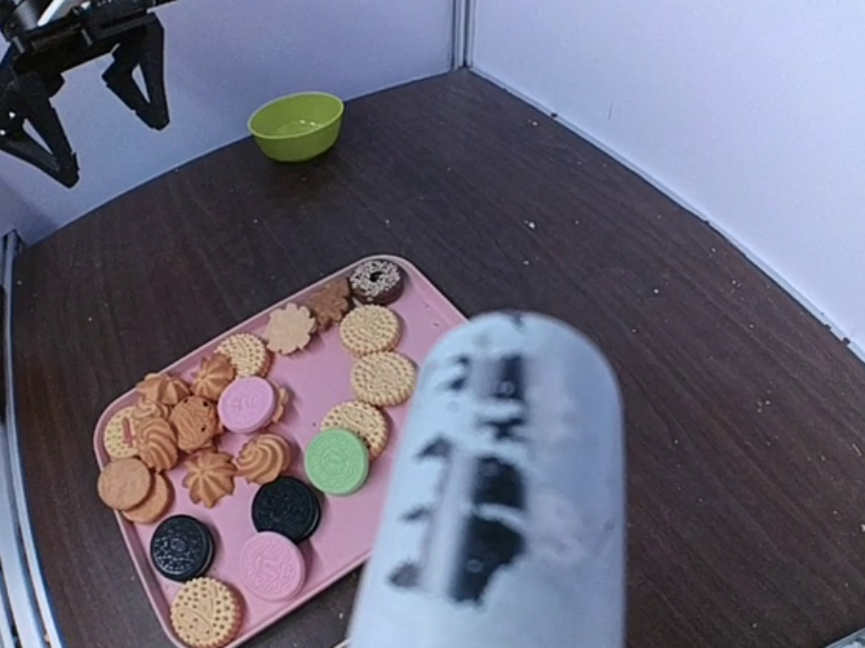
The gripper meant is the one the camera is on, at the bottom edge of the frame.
**From the wrist camera view, how far is the pink tray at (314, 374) from the fingertips, in centimetres?**
32.5

**how far from the tan ridged cookie at (370, 328) are the gripper tips right now
(Unit: centimetres)**
33.3

**In this image, how far are the gripper's fingertips from the black cookie at (180, 548), in centimetres?**
28.9

